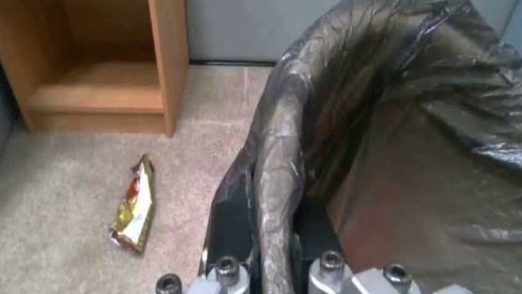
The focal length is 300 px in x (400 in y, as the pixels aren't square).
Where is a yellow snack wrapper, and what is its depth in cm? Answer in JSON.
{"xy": [135, 206], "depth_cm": 64.6}
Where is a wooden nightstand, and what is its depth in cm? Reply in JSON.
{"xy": [95, 52], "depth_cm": 98.2}
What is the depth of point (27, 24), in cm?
78.6
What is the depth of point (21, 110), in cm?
78.5
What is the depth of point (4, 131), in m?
0.731
